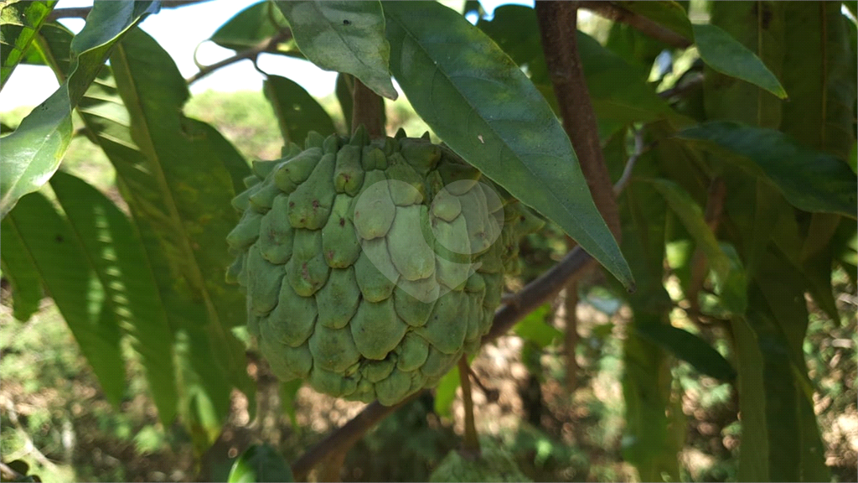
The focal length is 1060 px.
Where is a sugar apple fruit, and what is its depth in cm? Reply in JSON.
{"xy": [370, 263], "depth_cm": 26.9}
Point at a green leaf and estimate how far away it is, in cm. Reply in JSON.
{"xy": [175, 223], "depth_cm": 34.9}
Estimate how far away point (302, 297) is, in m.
0.276
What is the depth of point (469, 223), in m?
0.276
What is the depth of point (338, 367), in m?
0.276
